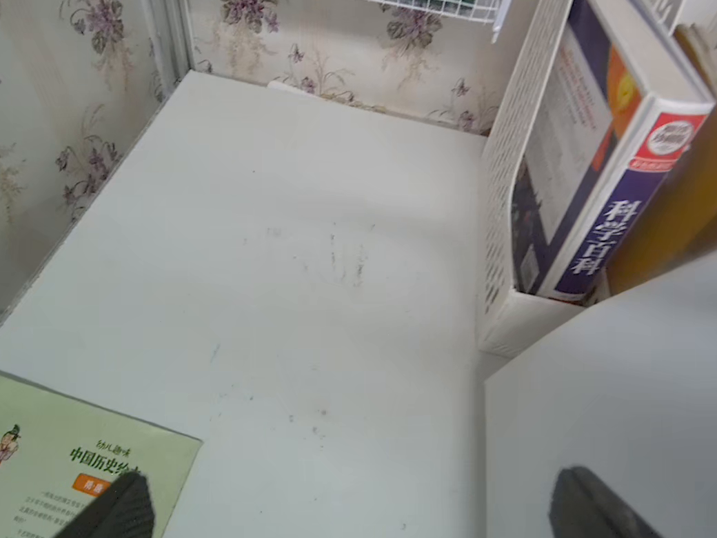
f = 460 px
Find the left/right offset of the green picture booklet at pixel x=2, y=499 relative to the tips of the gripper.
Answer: left by 9.8 inches
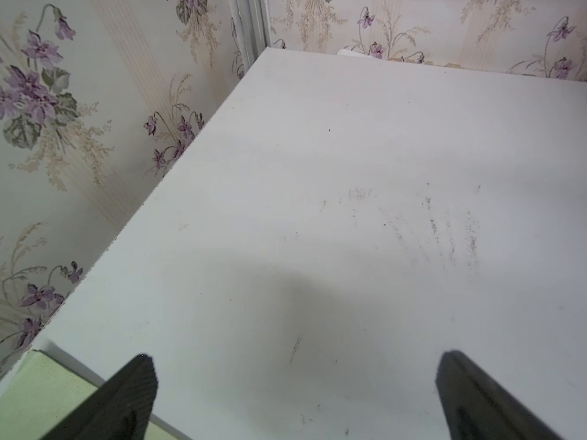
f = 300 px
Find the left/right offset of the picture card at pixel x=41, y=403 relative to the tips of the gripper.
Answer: left by 6.5 inches
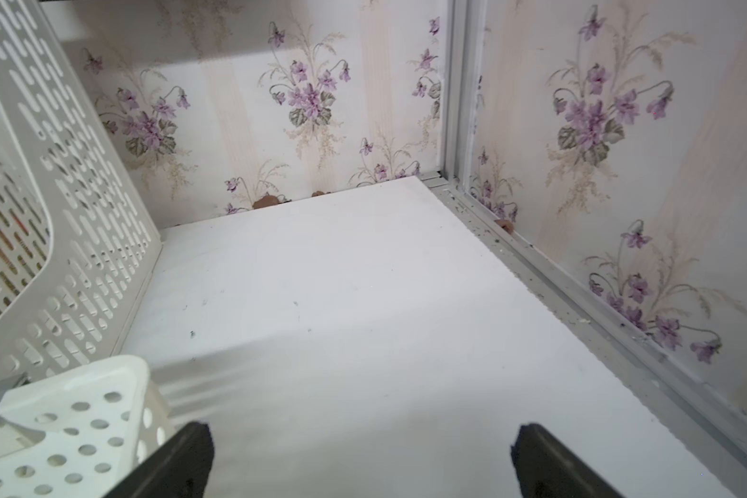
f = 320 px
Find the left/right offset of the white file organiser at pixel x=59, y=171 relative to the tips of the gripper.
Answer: left by 9.3 inches
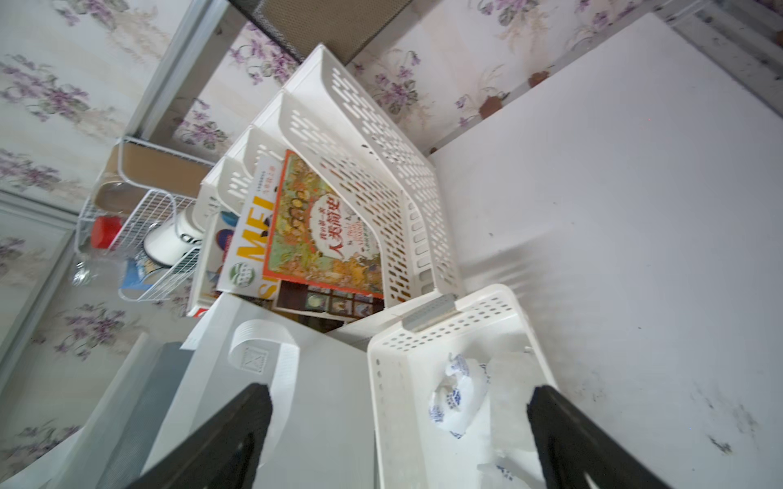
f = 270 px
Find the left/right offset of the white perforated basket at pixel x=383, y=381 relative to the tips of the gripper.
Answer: left by 0.6 inches
